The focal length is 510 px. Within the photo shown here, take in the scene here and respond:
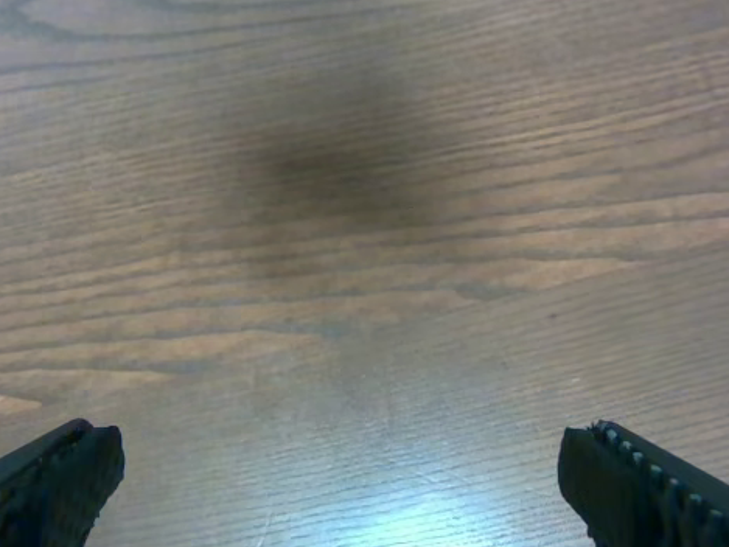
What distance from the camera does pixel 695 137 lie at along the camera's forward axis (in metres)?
0.301

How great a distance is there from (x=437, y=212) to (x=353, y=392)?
0.368 ft

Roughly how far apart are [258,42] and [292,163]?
0.277 ft

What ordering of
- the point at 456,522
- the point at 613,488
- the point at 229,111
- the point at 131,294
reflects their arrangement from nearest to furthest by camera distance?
1. the point at 613,488
2. the point at 456,522
3. the point at 131,294
4. the point at 229,111

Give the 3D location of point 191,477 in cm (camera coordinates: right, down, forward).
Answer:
(-9.3, 11.0, 26.6)

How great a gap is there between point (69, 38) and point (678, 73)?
379 millimetres

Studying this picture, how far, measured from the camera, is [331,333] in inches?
11.03

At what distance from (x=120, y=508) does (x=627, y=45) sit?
396mm

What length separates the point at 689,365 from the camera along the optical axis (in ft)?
0.909

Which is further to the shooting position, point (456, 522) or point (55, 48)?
point (55, 48)

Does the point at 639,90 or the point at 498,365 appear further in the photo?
the point at 639,90

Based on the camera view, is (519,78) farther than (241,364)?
Yes

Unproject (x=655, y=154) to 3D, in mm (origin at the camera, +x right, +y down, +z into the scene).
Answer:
(169, -69, 299)

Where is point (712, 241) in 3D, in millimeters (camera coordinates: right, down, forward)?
(195, -18, 289)

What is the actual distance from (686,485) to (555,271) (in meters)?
0.227

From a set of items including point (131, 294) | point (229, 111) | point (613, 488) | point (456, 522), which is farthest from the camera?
point (229, 111)

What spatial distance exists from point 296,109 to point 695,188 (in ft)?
0.778

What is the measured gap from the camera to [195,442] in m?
0.270

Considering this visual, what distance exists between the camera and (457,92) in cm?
30.6

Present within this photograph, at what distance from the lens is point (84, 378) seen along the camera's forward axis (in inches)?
10.85

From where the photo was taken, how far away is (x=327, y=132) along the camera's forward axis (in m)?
0.302

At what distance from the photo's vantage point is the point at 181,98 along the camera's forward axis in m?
0.306

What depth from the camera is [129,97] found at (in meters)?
0.306
